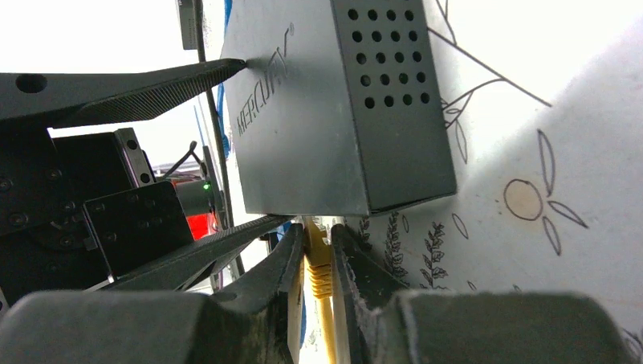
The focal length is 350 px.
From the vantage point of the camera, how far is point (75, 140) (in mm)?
176

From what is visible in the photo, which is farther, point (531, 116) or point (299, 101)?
point (299, 101)

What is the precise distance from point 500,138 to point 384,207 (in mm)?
28

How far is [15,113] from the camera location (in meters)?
0.127

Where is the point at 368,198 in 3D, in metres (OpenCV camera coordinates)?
(0.010, 0.003, 0.074)

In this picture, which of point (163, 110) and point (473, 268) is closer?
point (473, 268)

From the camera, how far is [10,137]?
0.140m

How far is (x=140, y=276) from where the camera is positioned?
0.141m

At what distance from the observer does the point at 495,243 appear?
76 millimetres

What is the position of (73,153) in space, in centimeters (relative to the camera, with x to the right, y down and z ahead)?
(-12.5, -1.4, 17.3)

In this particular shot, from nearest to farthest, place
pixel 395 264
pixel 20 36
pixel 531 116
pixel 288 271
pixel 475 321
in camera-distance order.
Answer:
pixel 475 321 → pixel 531 116 → pixel 288 271 → pixel 395 264 → pixel 20 36

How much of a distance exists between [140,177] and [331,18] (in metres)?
0.158

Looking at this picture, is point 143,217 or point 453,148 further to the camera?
point 143,217

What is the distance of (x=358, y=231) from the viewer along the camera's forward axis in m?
0.137

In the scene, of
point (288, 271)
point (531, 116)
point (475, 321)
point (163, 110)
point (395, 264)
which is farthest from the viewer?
point (163, 110)

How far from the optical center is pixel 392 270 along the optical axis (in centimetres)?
11.8

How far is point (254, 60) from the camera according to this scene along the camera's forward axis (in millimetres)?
143

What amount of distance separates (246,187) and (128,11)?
3.100 ft

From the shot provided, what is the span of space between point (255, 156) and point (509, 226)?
0.121 m

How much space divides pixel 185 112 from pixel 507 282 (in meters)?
0.881

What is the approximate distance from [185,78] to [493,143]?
12.5cm

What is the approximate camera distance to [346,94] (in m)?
0.076

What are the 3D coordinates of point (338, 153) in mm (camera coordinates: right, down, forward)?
(4, -7, 84)
